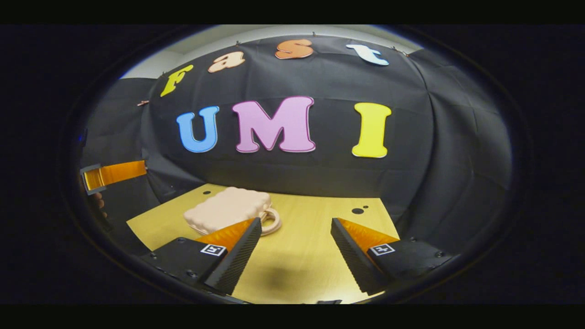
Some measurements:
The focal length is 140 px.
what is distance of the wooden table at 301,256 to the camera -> 31.8 cm
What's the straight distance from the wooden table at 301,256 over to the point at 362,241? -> 30.2 cm
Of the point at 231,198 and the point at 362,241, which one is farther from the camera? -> the point at 231,198
